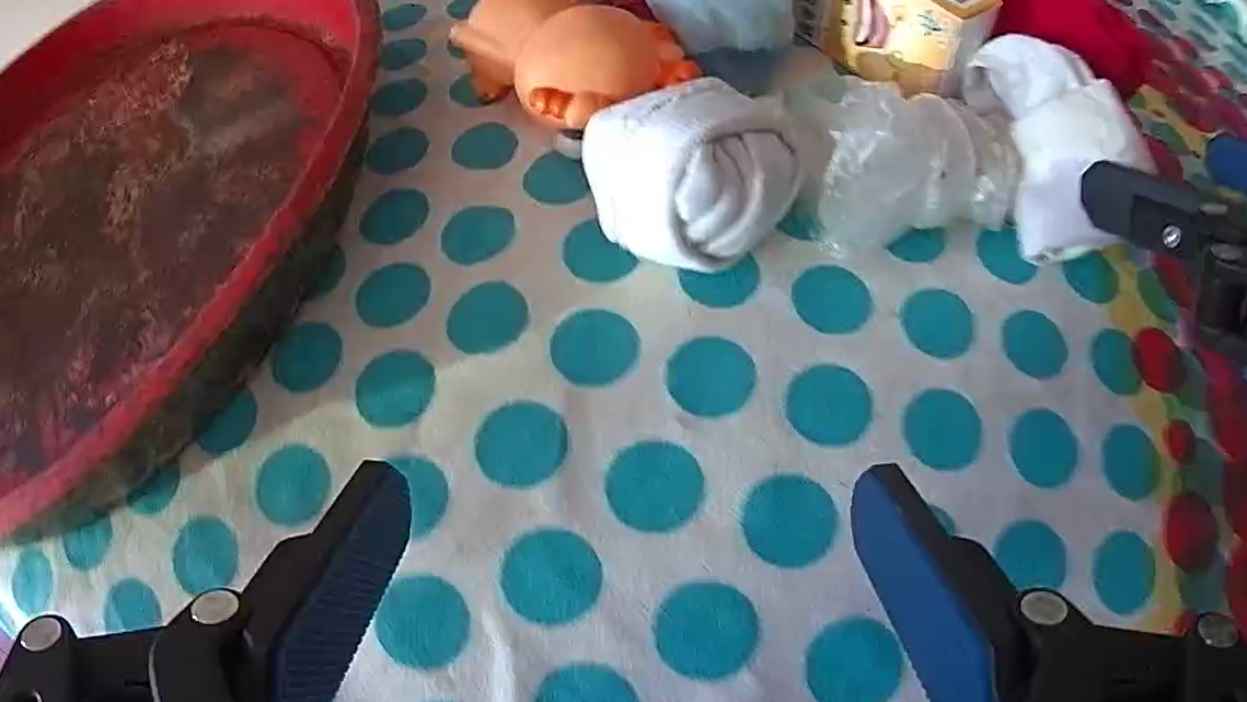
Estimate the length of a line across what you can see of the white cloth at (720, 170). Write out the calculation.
Physical span ≈ 5.9 cm
Opposite edges: (595, 205), (799, 149)
Span in pixels = √((799 - 595)² + (205 - 149)²) = 212 px
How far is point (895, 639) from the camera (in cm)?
13.5
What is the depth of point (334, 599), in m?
0.08
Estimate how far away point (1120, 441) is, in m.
0.16
